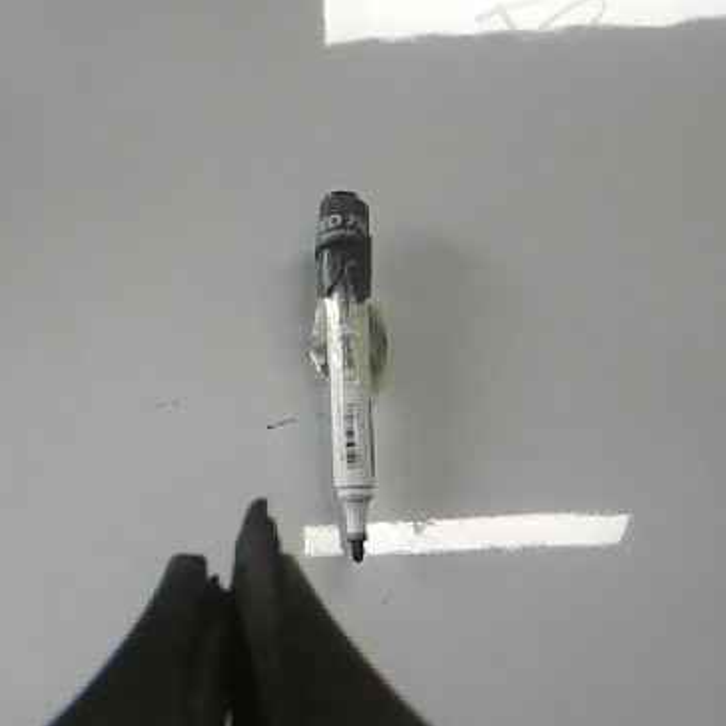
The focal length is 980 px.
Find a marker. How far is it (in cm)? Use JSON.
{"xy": [348, 334], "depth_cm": 34.3}
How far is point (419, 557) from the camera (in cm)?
36.7
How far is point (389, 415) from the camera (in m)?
0.379
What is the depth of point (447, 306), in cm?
38.8
